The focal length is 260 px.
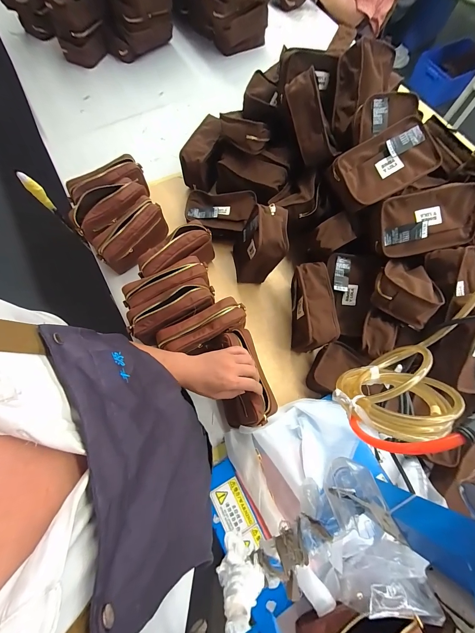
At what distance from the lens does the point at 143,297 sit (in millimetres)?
559

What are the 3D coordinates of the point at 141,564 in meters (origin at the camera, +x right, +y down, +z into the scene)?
(-0.076, 0.197, 0.210)

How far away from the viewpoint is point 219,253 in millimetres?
737

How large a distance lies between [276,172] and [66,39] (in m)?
0.915

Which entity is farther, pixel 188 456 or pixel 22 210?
pixel 22 210

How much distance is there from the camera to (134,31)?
0.867 m

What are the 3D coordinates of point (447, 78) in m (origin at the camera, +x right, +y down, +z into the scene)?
(1.347, -1.528, 1.699)

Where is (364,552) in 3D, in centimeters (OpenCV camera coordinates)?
(22.3, 41.4, 46.5)

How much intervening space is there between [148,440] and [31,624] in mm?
154

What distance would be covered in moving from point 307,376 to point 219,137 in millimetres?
640

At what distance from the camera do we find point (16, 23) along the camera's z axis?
2.950ft

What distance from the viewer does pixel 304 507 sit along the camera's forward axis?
38.7 centimetres

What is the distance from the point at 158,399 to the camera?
0.351m

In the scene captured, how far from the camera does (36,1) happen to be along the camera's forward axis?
82.1 cm

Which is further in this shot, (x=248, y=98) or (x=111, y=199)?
(x=248, y=98)

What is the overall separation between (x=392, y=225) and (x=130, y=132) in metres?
0.796

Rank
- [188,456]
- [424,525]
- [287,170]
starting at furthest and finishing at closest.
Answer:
[287,170], [188,456], [424,525]

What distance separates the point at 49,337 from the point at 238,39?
1221 millimetres

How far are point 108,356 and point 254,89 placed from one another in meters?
0.781

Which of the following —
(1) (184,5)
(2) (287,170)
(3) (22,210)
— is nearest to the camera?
(2) (287,170)

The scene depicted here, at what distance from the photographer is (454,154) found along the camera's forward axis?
72.8 cm

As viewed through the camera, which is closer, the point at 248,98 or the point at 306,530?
the point at 306,530

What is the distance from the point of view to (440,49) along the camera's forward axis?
5.674 feet
